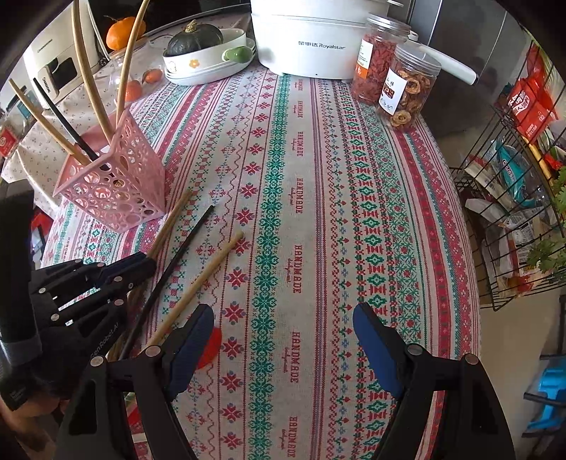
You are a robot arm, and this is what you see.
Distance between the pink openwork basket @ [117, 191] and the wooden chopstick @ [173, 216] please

66 millimetres

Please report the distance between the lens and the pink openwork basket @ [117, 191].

139 millimetres

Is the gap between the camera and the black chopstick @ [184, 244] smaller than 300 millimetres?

yes

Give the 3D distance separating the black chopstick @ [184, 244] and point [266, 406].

154 millimetres

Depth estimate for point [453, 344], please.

141 millimetres

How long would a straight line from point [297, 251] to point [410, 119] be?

232 millimetres

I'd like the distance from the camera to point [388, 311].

162 millimetres

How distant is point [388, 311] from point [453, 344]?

81 millimetres

